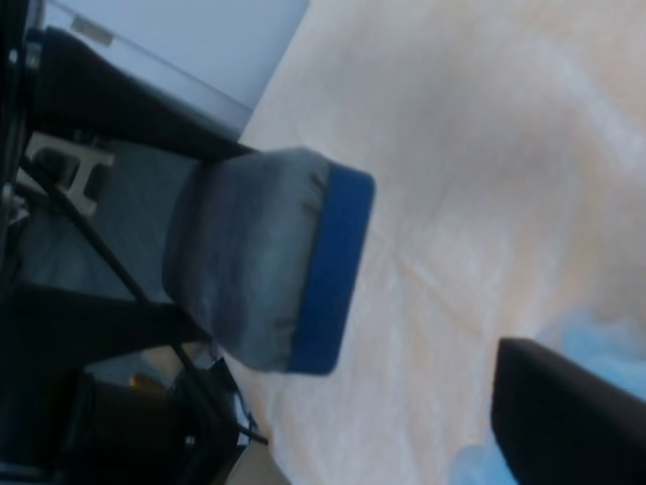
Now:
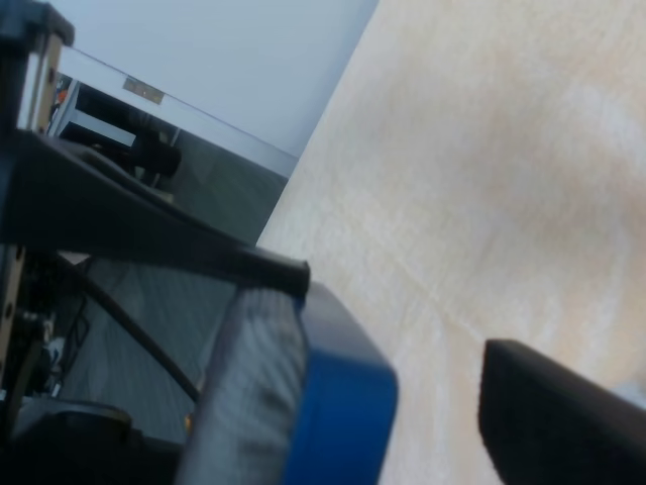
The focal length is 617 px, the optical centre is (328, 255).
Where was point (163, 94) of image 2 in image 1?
[112, 37]
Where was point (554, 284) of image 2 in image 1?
[505, 229]
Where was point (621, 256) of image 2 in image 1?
[569, 201]
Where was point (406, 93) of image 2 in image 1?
[364, 43]
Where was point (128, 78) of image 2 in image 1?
[76, 17]
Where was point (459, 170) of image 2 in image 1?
[417, 120]
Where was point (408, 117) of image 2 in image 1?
[366, 68]
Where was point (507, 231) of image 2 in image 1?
[462, 180]
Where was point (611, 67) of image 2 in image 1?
[566, 20]
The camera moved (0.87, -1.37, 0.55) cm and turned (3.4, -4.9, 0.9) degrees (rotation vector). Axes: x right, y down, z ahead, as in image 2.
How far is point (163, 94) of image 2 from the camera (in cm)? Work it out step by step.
Match in image 1: (112, 37)
Lens distortion: small
With the camera's turn undone = (112, 37) rotated by (-3.4, 4.9, -0.9) degrees = (170, 85)
Disparity in y = 85 − 94 = -9 px, too small to triangulate
Depth by eye ≈ 80.7 cm
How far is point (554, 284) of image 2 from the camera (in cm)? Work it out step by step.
Match in image 1: (505, 229)
Lens distortion: small
With the camera's turn undone = (505, 229) rotated by (-3.4, 4.9, -0.9) degrees = (563, 262)
Disparity in y = 262 − 284 = -22 px
Pixels from centre = 262 − 255 = 7 px
Depth = (focal length × move down − pixels from centre × move ahead) / disparity = (617 × (-1.37) − 7 × 0.55) / (-22) = (-845.29 − 3.85) / (-22) = -849.14 / (-22) = 38.6 cm
